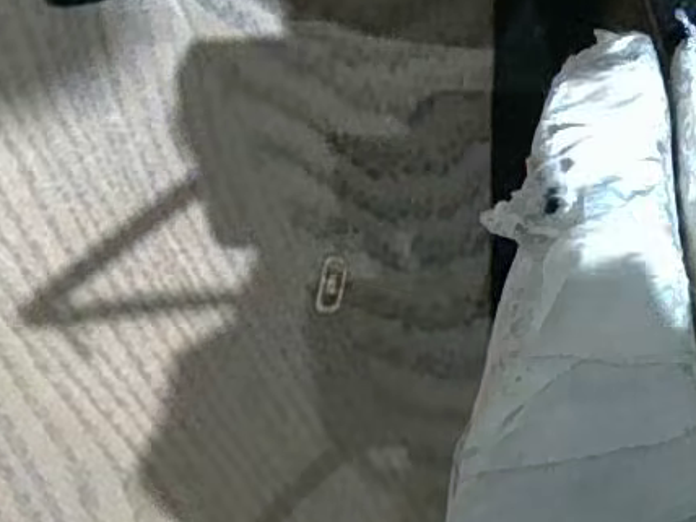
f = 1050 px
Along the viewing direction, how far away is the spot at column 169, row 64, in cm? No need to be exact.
Roughly 26 centimeters
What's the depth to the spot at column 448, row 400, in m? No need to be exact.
Roughly 0.30 meters
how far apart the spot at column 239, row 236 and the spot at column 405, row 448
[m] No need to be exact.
Roughly 0.08 meters
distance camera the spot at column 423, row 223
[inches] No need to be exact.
Roughly 11 inches
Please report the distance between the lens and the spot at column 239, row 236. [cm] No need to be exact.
Roughly 28 centimeters
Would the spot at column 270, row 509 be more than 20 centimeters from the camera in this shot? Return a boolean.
True
